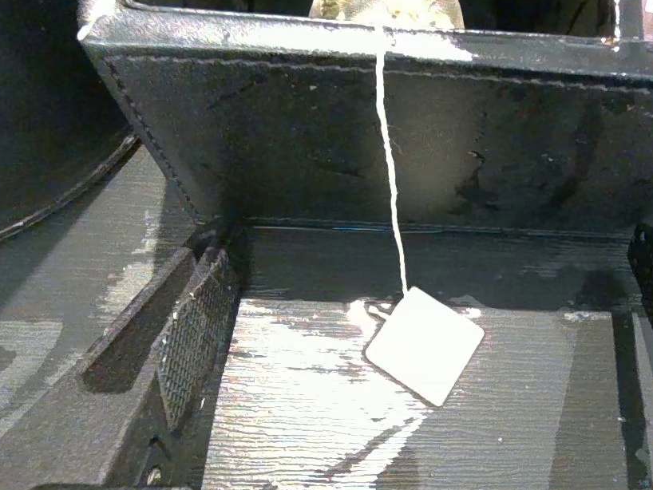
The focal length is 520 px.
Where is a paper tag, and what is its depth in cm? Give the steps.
Pixel: (422, 347)
Endpoints: (387, 320), (462, 370)
Apparent size = √((462 - 387)² + (370 - 320)²) = 90 px
True size ≈ 2.1 cm
Distance = focal length · true size / apparent size = 520 · 2.1 / 90 = 12.1 cm
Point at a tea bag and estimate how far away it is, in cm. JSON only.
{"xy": [408, 0], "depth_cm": 10.7}
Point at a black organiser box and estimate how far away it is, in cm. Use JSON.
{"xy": [592, 133], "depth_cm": 9.4}
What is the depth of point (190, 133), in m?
0.090
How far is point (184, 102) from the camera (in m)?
0.082
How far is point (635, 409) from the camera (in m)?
0.122
